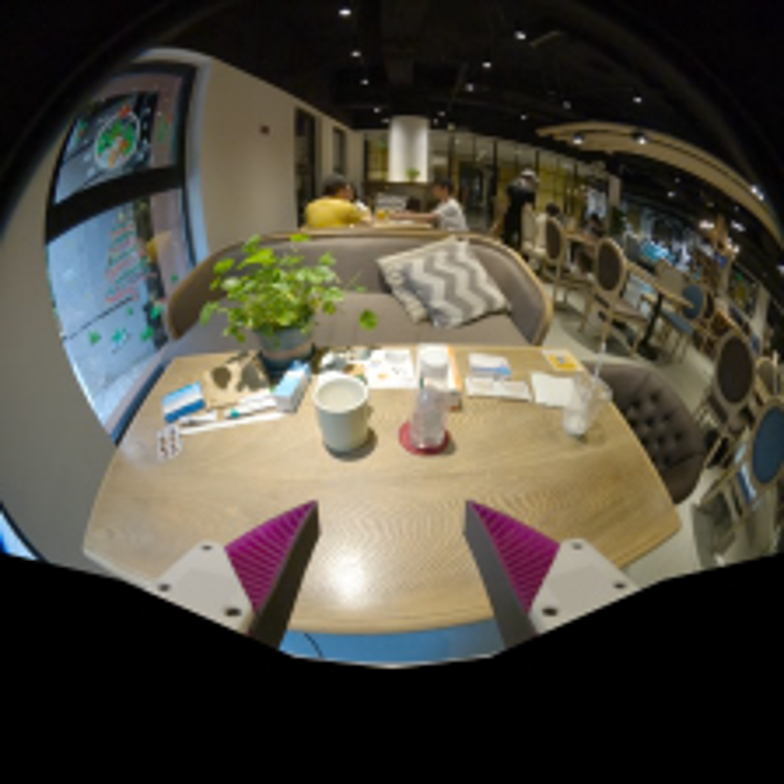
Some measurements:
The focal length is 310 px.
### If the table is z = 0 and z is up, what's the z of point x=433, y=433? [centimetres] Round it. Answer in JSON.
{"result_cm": 4}

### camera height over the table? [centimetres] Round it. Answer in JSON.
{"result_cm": 40}

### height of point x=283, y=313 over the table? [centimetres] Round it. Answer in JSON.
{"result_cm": 16}

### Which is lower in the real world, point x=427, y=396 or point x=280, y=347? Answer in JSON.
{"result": "point x=280, y=347"}

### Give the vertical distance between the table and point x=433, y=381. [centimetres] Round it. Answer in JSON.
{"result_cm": 13}

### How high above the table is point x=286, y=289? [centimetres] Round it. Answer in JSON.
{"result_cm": 20}

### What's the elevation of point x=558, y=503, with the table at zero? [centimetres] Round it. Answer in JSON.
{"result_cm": 0}

